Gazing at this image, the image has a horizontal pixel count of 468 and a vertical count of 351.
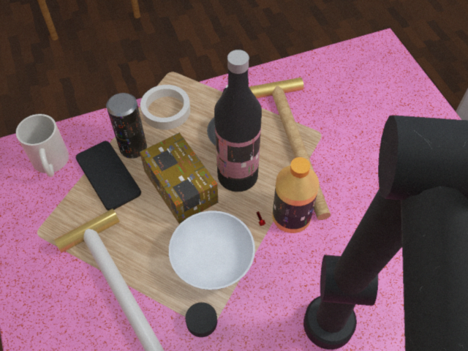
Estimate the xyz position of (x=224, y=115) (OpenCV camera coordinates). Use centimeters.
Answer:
(-1.4, -9.2, 83.8)

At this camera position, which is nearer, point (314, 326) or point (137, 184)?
point (314, 326)

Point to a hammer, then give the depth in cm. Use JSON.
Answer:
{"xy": [111, 273], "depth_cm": 88.4}

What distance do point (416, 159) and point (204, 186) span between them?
596 millimetres

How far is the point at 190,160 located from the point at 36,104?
1.471m

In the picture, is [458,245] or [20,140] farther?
[20,140]

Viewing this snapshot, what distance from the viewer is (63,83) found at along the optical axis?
2.272m

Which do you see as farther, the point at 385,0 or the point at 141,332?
the point at 385,0

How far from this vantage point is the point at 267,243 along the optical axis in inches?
37.05

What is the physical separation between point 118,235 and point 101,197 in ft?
0.268

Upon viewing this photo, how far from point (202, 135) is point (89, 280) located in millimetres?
350

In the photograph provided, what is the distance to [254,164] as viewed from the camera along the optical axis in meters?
0.944

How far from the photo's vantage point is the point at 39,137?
103.3 centimetres

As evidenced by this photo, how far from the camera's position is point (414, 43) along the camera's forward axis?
7.856 feet

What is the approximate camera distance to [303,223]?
92.8 centimetres

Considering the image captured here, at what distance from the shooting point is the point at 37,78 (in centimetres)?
228.9

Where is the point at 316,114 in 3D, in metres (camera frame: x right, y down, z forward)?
(0.167, -0.123, 1.098)

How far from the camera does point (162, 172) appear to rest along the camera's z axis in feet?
3.100

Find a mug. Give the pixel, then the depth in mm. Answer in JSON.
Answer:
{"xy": [46, 150], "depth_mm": 969}
